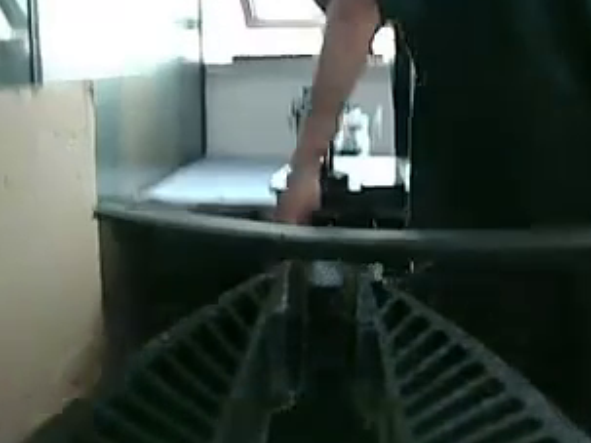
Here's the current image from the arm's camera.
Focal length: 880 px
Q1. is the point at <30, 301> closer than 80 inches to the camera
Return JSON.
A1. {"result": true}

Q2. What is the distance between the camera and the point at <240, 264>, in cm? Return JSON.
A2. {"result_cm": 85.8}

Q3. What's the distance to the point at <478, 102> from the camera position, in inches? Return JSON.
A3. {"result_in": 43.5}

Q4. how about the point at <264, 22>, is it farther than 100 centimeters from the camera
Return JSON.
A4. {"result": true}

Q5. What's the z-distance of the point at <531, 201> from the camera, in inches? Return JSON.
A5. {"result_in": 43.4}

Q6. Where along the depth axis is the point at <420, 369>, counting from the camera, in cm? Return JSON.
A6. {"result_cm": 10.7}

